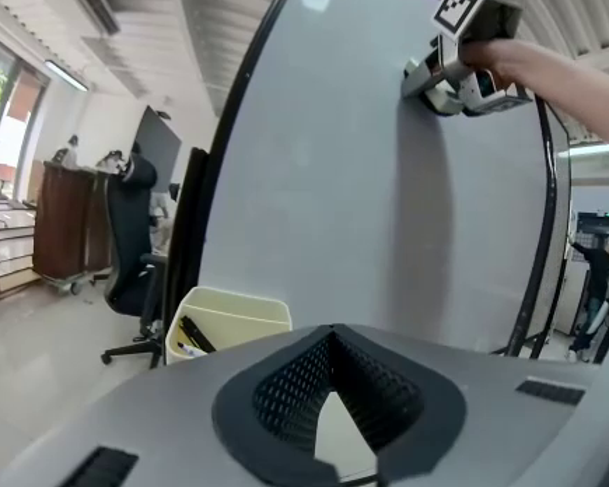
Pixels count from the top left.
the spot at pixel (200, 212) → the whiteboard @ (349, 174) length (cm) = 20
